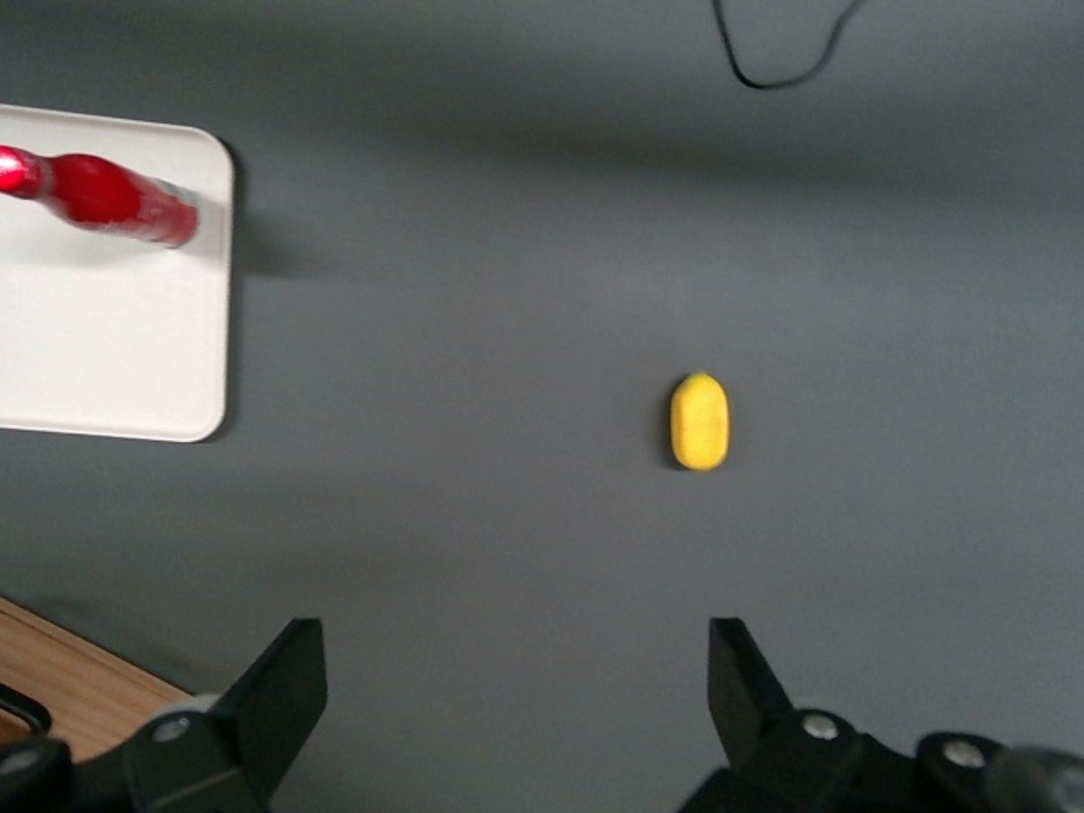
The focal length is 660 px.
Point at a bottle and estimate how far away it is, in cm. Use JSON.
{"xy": [92, 193], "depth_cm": 43.2}
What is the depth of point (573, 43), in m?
0.564
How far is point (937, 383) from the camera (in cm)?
63.4
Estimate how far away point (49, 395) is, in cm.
57.0
